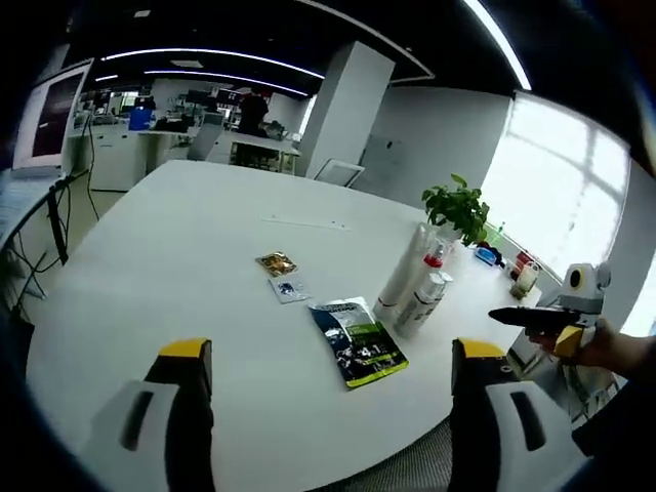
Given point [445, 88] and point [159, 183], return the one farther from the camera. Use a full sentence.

For point [445, 88] versus point [159, 183], the deeper object is point [445, 88].

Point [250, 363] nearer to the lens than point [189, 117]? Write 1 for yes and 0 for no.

1

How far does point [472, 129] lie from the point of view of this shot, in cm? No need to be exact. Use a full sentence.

From where the picture was taken, point [472, 129] is about 209 centimetres away.

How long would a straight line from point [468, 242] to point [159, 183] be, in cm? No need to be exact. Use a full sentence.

The distance separating point [468, 242] and point [159, 183] is roughly 135 centimetres.

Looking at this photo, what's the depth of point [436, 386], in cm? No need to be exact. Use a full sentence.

Looking through the camera, point [436, 386] is about 26 centimetres away.

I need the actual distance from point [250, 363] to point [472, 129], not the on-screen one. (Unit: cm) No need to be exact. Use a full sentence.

The distance of point [250, 363] from point [472, 129] is about 314 centimetres.

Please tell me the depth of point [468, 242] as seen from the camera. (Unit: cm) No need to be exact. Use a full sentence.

The z-distance from the camera to point [468, 242] is 94 centimetres.

